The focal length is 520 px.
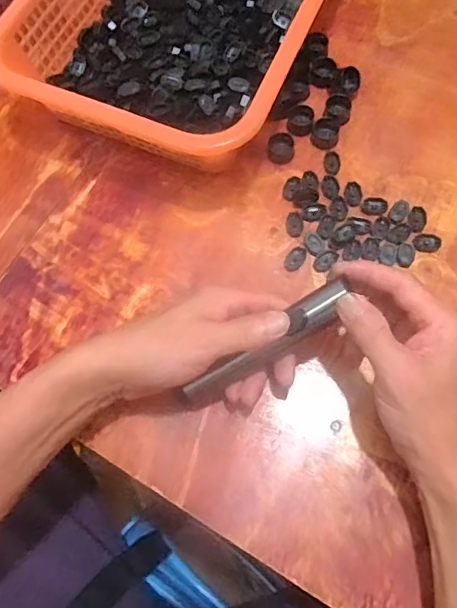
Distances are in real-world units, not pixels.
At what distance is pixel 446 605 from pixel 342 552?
0.233 feet

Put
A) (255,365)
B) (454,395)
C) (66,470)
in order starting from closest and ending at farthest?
1. (454,395)
2. (255,365)
3. (66,470)

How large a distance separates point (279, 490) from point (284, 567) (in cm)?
4.9

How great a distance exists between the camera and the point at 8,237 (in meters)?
0.468

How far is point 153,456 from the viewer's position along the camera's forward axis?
40.7 centimetres

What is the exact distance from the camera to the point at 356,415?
40.9 cm

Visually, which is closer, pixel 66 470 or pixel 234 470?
pixel 234 470

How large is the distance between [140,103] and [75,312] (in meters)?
0.199

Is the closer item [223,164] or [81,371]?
[81,371]

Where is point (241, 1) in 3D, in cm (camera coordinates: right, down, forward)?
(1.3, -29.9, 49.0)

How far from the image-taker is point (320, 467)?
39.6cm

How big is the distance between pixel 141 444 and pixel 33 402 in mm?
98

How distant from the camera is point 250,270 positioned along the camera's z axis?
1.461 feet

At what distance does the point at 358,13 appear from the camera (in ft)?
1.716

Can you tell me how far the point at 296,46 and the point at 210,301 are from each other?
0.228m

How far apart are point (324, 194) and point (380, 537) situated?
0.892 feet

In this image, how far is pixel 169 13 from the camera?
0.505m

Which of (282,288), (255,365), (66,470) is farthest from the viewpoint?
(66,470)

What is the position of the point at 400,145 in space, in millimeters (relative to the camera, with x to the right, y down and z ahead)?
(161, -149, 475)

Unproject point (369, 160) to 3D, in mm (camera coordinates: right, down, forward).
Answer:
(130, -133, 469)

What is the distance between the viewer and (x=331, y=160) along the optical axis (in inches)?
18.43

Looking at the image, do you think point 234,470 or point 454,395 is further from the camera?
point 234,470

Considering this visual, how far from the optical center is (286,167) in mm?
471
